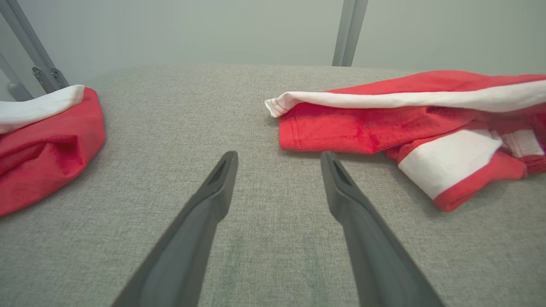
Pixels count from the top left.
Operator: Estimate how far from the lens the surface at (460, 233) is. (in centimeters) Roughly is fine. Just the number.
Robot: 14
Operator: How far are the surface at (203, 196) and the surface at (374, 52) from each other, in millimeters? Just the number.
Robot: 701
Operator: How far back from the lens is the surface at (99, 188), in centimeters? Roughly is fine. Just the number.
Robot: 16
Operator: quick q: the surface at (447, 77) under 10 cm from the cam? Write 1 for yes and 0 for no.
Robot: 0
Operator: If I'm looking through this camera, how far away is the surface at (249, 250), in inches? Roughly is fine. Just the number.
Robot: 5
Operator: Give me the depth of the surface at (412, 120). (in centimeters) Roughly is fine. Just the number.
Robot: 16
